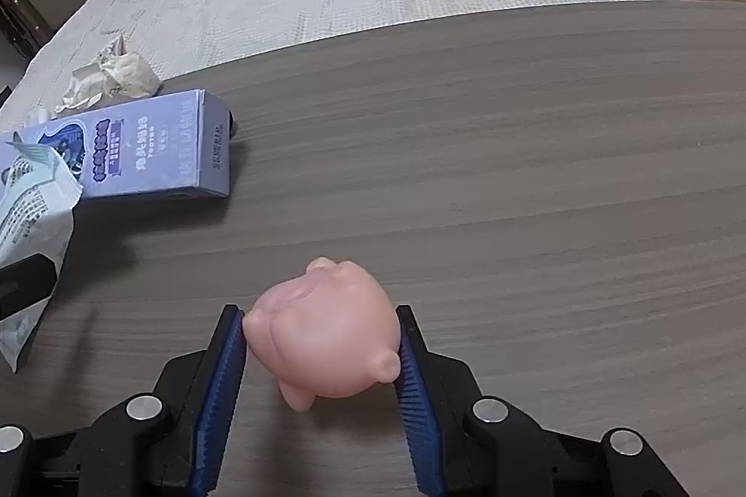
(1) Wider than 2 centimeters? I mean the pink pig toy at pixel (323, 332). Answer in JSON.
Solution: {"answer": true}
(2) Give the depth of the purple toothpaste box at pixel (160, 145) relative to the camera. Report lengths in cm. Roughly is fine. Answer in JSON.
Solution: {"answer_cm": 19}
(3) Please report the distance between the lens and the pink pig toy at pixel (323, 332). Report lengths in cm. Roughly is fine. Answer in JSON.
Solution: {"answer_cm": 10}
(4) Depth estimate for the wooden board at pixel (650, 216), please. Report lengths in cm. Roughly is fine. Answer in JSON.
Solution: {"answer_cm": 14}
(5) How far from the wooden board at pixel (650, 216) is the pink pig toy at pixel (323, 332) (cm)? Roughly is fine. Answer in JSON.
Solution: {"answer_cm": 13}
